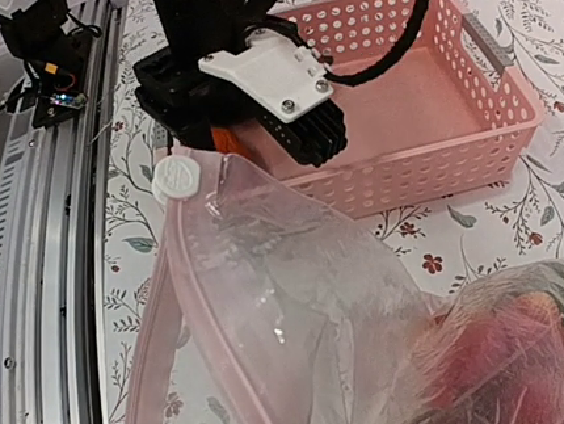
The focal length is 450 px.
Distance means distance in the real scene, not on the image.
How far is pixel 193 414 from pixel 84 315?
13.7 cm

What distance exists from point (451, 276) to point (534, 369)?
0.386ft

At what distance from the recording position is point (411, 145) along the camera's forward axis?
39.3 cm

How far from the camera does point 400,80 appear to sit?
0.44m

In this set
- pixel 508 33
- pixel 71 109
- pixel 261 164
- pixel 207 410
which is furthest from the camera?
pixel 71 109

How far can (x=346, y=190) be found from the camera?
0.32 metres

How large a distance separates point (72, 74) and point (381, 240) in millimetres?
457

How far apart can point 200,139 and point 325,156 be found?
9.1cm

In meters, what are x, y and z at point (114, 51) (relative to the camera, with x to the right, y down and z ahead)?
(-0.234, -0.225, 0.569)

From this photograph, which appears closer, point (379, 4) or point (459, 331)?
point (459, 331)

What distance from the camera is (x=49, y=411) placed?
0.32m

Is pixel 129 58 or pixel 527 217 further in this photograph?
pixel 129 58

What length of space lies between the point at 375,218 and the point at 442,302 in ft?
0.30

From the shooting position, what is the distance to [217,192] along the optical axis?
145mm

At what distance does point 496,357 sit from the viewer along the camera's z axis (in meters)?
0.23

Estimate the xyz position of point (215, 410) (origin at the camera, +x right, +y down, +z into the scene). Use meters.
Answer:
(-0.048, 0.145, 0.303)

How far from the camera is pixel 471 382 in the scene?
23.0 cm

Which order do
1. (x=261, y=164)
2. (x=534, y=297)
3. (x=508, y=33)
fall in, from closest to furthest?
(x=534, y=297)
(x=261, y=164)
(x=508, y=33)

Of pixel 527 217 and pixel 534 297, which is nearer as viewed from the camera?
pixel 534 297

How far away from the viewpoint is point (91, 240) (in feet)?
1.33

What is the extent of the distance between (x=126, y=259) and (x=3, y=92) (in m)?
0.41

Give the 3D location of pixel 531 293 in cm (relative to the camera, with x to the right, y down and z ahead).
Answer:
(15.6, 5.0, 24.6)

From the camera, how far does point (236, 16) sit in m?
0.25
